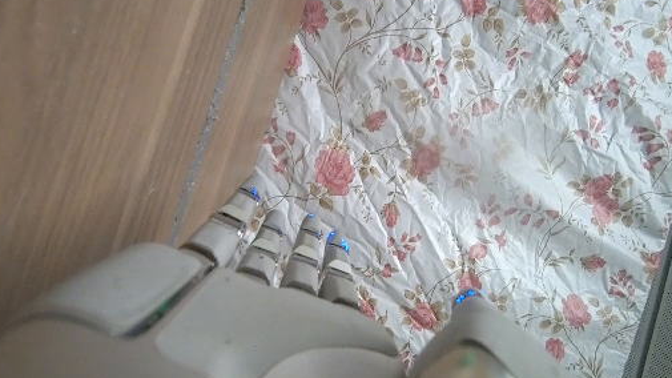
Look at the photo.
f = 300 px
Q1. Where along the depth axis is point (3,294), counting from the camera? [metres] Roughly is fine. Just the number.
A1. 0.12

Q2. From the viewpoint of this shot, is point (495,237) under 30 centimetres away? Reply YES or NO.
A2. NO.

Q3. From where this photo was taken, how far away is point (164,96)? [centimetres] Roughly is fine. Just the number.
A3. 20

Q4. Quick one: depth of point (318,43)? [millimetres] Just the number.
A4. 577

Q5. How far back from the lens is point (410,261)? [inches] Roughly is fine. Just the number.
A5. 22

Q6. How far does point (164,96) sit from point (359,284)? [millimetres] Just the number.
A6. 441

